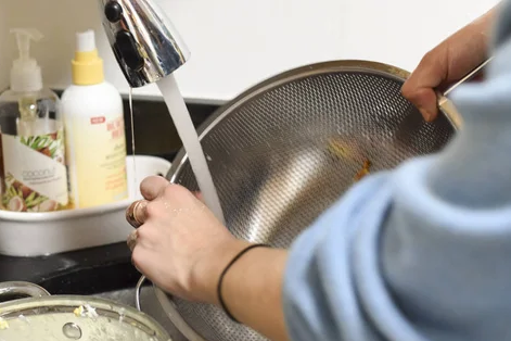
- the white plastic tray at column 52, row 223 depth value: 1.187 m.
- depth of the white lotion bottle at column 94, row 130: 1.194 m.
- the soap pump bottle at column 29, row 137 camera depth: 1.178 m.
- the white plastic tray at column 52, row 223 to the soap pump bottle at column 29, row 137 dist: 0.094 m.
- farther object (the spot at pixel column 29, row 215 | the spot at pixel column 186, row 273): The spot at pixel column 29, row 215.
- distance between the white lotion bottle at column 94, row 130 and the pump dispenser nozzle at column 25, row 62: 0.102 m.
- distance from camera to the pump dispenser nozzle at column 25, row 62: 1.176 m.
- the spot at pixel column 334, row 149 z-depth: 1.125 m.
